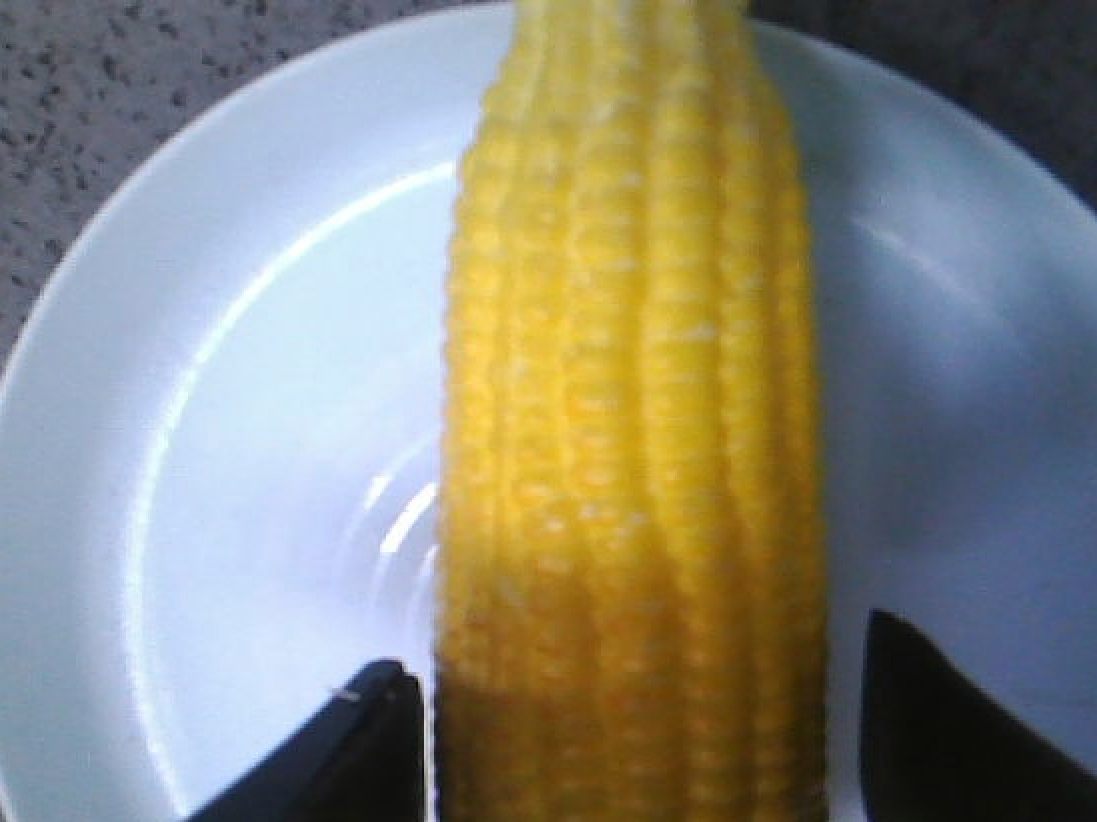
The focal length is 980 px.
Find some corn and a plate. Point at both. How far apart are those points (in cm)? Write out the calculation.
Corn: at (632, 605), depth: about 9.9 cm
Plate: at (220, 401), depth: about 15.6 cm
Difference in the image plane: about 6.9 cm
Depth difference = 15.6 - 9.9 = 5.7 cm
Total distance = sqrt(difference in the image plane^2 + depth difference^2) = sqrt(6.9^2 + 5.7^2) = 8.9 cm
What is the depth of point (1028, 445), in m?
0.133
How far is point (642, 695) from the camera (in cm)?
10.0
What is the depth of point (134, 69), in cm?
15.5
